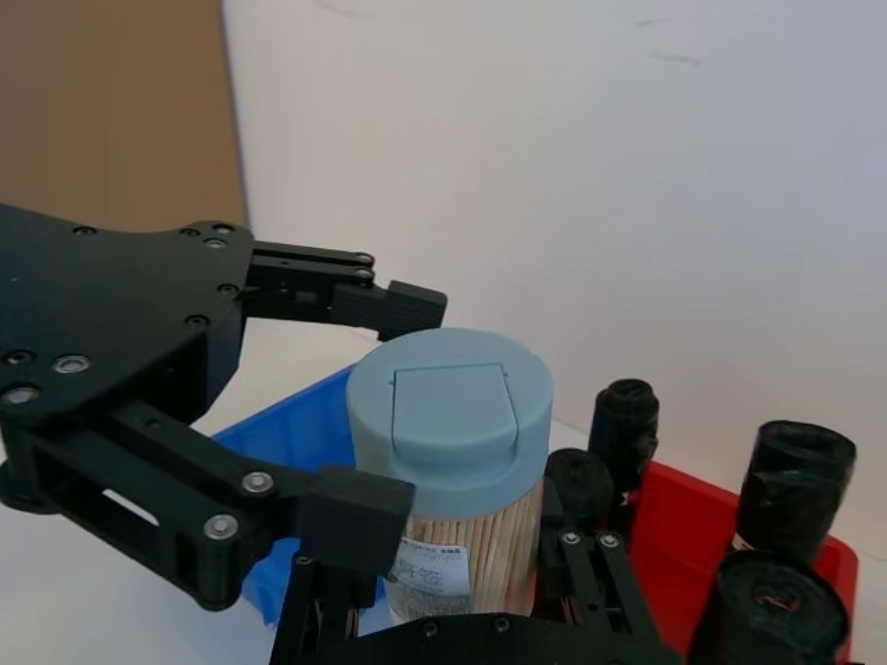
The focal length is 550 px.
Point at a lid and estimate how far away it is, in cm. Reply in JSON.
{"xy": [448, 402], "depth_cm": 11.4}
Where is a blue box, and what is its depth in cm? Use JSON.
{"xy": [302, 432], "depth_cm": 49.3}
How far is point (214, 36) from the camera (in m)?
0.691
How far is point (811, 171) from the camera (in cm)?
36.2
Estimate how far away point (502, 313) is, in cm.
58.7
